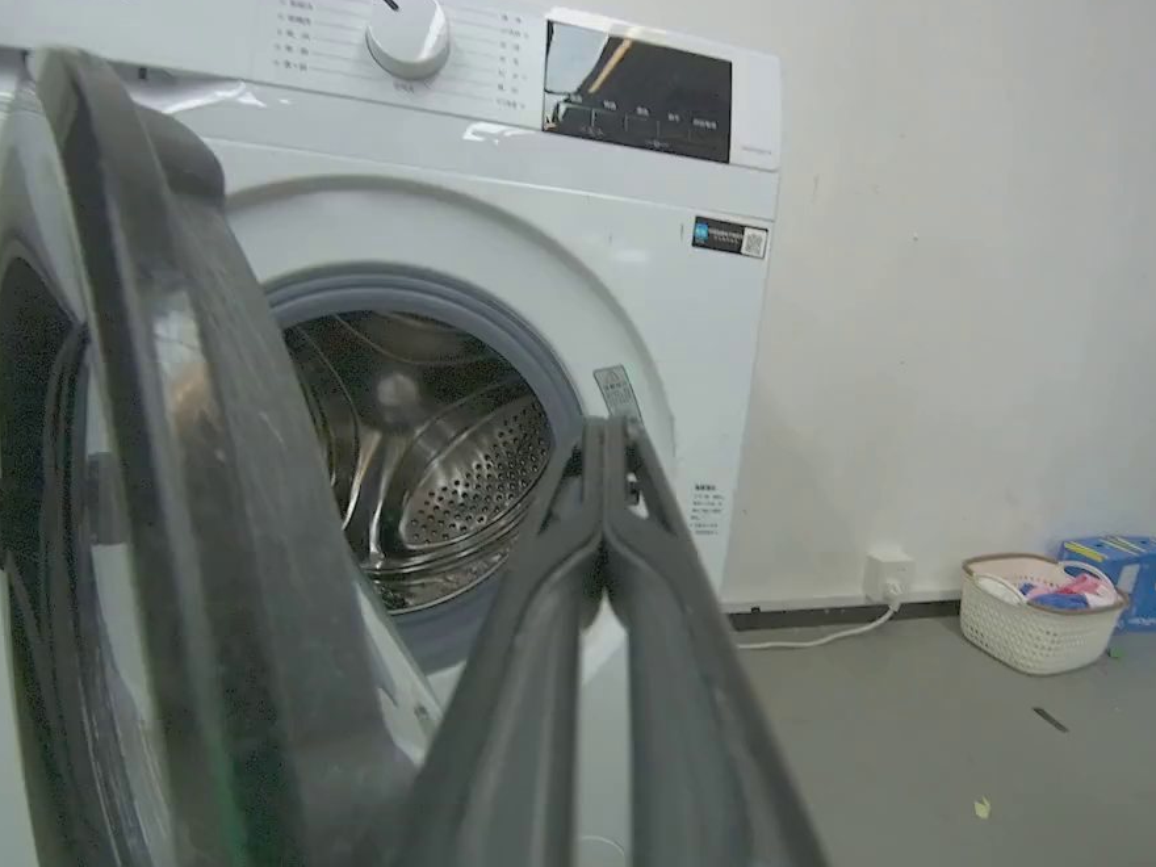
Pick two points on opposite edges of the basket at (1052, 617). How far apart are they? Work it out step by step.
Actual size ≈ 29.2 cm
Edges: (961, 600), (1112, 629)
Size in the image = sqrt((1112 - 961)^2 + (629 - 600)^2) = 154 px
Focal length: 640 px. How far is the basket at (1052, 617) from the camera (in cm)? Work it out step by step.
Distance = focal length * actual size / size in the image = 640 * 29.2 / 154 = 121.4 cm
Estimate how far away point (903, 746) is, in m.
0.994
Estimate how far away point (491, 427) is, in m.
0.873
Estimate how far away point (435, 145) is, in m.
0.459
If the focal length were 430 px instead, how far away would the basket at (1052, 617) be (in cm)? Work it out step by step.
Distance = focal length * actual size / size in the image = 430 * 29.2 / 154 = 81.5 cm
